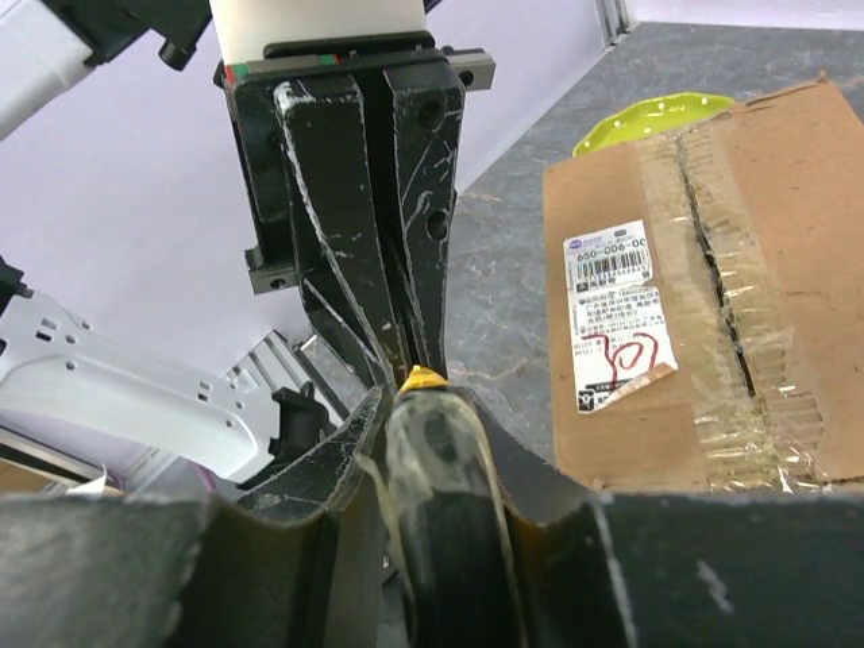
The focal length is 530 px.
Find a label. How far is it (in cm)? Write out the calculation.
Position in the image: (618, 334)
Opposite edges: (571, 327), (660, 305)
Apparent size = sqrt((660 - 571)^2 + (327 - 305)^2) = 92 px
Real size ≈ 5.0 cm
Distance = focal length * real size / apparent size = 530 * 5.0 / 92 = 28.8 cm
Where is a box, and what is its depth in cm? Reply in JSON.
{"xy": [706, 282], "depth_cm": 28.6}
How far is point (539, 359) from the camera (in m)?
0.531
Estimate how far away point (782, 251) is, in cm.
27.1
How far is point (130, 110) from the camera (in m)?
0.545
